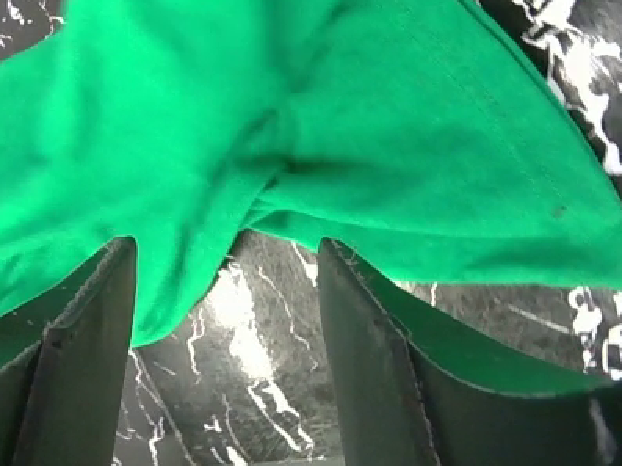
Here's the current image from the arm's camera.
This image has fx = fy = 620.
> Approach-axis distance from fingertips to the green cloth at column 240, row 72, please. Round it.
Around 11 centimeters forward.
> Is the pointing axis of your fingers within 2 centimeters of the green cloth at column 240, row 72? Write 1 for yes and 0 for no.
0
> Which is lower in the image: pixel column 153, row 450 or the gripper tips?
Pixel column 153, row 450 is lower in the image.
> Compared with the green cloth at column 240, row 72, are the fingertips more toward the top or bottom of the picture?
The fingertips are closer to the bottom edge than the green cloth at column 240, row 72.
